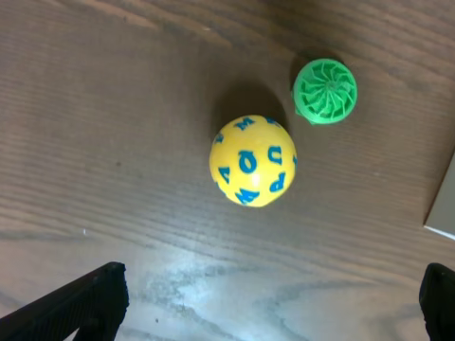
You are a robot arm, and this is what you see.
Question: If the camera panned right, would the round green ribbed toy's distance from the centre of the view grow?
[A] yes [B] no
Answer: [B]

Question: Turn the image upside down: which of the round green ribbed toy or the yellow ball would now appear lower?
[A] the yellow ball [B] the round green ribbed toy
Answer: [B]

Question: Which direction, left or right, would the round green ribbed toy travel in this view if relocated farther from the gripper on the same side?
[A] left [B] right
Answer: [B]

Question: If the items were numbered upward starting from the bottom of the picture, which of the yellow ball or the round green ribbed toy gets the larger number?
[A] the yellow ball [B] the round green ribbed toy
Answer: [B]

